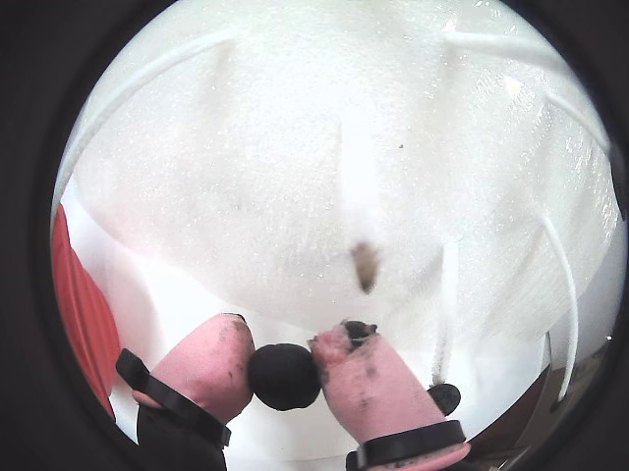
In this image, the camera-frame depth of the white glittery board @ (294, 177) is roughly 14 cm.
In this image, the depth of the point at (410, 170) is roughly 14 cm.
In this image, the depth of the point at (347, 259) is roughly 14 cm.
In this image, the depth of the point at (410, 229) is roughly 14 cm.
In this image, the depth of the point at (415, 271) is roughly 14 cm.
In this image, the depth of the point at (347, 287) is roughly 14 cm.
